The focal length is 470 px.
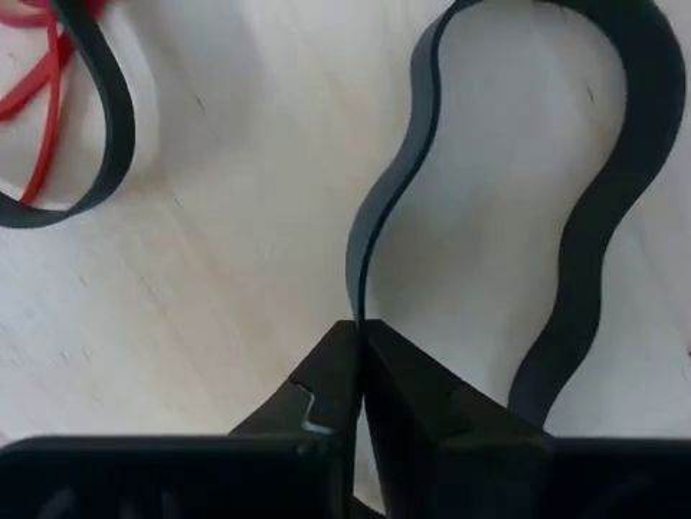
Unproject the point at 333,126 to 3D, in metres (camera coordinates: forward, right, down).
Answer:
(0.104, -0.003, -0.029)

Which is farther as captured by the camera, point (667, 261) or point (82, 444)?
point (667, 261)

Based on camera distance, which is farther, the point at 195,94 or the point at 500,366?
the point at 500,366

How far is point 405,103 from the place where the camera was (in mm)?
104

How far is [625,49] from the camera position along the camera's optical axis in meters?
0.103

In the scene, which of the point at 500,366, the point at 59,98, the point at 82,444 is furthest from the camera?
the point at 500,366

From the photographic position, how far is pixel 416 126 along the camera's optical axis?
10.4 centimetres

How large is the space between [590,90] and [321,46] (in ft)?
0.198

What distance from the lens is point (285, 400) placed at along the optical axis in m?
0.067

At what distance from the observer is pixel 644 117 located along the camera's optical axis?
0.106m

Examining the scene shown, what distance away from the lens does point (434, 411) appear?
0.065 m

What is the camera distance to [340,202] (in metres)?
0.108

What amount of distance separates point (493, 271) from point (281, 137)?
0.059m

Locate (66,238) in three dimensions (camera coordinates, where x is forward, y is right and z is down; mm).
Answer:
(106, -65, -5)

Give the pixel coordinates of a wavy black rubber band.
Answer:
(582, 245)

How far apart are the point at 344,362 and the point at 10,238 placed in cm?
8.5

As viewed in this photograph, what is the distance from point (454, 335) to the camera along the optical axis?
0.388ft

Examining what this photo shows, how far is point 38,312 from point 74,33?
0.065 metres
